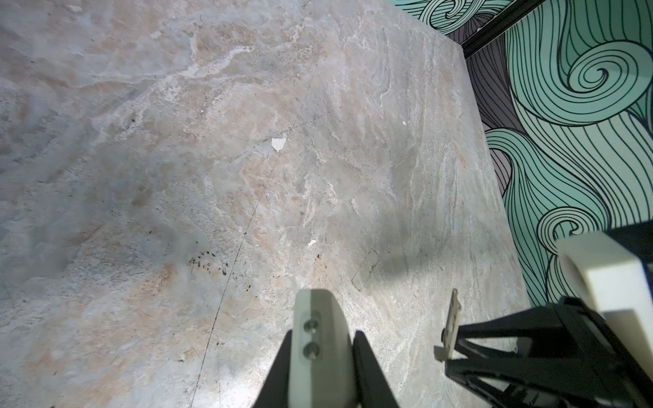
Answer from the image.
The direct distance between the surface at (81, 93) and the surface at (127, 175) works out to 0.069 m.
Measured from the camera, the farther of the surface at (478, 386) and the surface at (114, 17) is the surface at (114, 17).
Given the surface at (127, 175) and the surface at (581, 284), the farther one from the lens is the surface at (127, 175).
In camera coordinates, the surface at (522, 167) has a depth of 0.571 m.
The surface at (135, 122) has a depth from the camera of 0.195 m.
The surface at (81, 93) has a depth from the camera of 0.181 m.
